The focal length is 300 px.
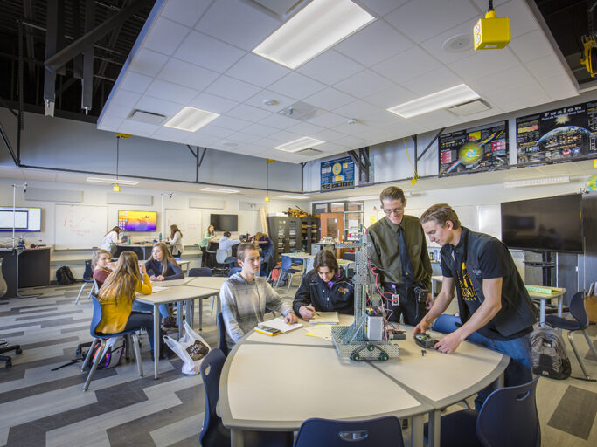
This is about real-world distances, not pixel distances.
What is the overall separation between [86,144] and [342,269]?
22.3 ft

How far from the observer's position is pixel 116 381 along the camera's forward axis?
2848mm

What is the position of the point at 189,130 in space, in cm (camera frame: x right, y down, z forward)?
(-188, -161, 519)

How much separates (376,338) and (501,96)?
12.5 ft

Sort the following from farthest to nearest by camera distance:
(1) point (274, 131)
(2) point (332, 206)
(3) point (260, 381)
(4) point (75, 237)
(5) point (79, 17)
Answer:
(2) point (332, 206) > (4) point (75, 237) > (1) point (274, 131) > (5) point (79, 17) > (3) point (260, 381)

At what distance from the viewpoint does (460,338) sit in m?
1.55

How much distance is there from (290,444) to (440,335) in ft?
3.68

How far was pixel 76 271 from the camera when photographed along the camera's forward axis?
778cm

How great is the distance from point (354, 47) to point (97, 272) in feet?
12.1

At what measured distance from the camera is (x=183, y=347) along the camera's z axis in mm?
2976

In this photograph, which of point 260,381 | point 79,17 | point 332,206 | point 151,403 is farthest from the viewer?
point 332,206

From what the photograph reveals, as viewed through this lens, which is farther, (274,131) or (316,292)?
(274,131)

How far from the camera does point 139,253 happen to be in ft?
26.1

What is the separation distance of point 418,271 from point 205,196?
8580 mm

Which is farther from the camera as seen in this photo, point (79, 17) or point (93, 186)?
point (93, 186)

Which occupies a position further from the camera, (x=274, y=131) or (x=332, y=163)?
(x=332, y=163)

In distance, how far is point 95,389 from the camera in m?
2.68

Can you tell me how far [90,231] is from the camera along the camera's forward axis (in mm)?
7913

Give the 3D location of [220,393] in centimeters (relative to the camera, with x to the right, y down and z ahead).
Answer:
(-31, 68, 121)

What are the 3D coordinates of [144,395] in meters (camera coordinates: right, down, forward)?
(-1.32, 1.49, 2.60)

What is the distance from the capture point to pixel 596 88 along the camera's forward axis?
13.0ft

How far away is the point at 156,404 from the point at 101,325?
888 mm

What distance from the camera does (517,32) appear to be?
8.23 ft
